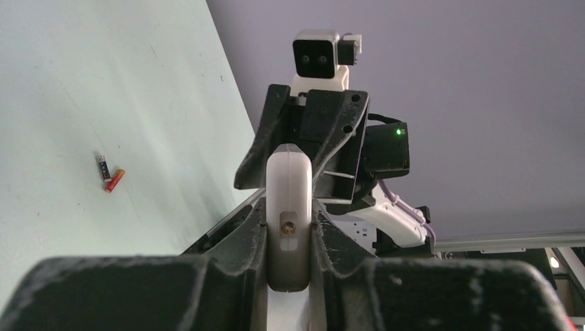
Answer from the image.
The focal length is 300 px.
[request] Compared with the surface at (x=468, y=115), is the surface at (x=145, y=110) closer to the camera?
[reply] yes
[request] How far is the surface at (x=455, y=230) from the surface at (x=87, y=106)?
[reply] approx. 88.2cm
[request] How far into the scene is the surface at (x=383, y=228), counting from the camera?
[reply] approx. 50.2cm
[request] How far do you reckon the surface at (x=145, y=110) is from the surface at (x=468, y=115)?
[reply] approx. 70.6cm
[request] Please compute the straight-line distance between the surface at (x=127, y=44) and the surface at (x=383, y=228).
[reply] approx. 57.8cm
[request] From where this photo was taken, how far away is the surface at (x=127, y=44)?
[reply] approx. 55.8cm
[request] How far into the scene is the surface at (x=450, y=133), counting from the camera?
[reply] approx. 72.3cm
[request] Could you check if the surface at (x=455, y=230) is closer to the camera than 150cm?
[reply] yes
